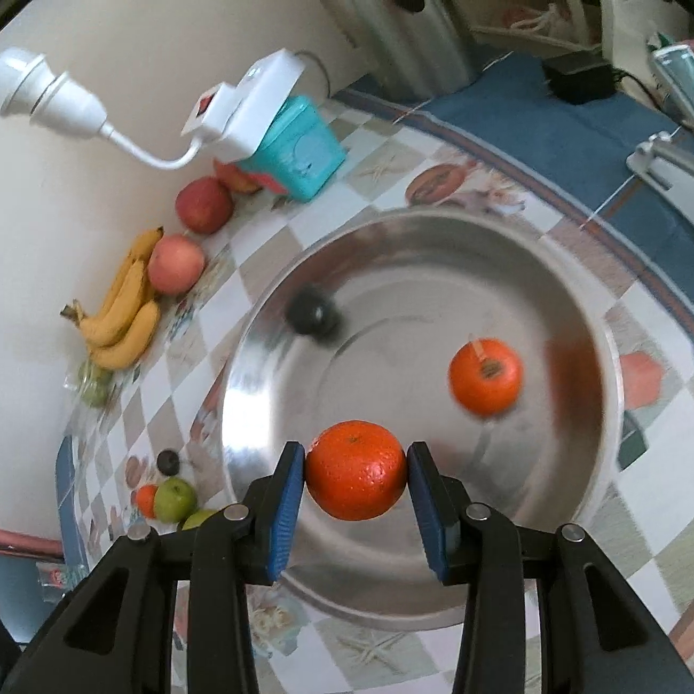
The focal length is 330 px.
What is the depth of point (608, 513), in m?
0.112
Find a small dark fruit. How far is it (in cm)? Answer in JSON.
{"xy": [309, 315], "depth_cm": 21.3}
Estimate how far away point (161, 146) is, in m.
0.309
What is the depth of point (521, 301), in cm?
15.7
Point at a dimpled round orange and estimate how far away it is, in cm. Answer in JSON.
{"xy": [356, 470], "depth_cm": 10.5}
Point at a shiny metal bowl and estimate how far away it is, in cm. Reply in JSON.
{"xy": [550, 320], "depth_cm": 14.3}
